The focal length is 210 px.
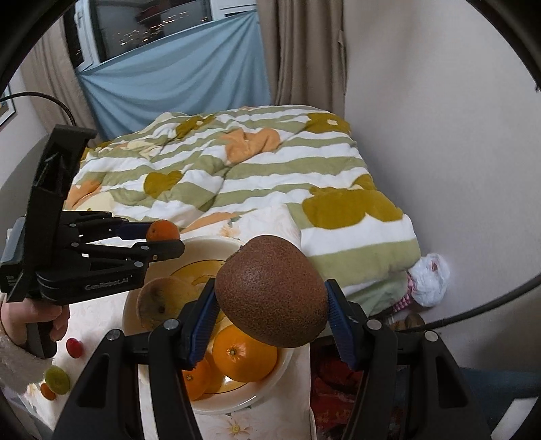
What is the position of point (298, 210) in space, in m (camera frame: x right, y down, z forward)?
(0.061, -0.047, 0.461)

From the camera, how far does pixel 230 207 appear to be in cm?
55.3

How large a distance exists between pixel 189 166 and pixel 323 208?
1.711ft

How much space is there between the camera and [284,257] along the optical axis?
0.319ft

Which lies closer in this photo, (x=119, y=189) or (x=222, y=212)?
(x=222, y=212)

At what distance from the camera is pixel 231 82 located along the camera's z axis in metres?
1.075

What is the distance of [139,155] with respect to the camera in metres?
0.754

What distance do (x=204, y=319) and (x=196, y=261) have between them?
182mm

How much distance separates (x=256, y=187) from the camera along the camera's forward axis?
24.54 inches

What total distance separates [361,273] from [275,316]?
1.133 ft

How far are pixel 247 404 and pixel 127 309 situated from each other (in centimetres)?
17.1

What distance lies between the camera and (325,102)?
3.593 ft

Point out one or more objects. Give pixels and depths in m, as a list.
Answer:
- big brown kiwi [272,293]: 0.088 m

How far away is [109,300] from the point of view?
234 millimetres

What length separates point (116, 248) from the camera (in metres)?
0.126

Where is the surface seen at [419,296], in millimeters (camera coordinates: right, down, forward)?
(439, 192, 475)

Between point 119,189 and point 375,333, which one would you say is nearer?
point 375,333

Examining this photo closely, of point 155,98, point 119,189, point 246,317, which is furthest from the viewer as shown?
point 155,98
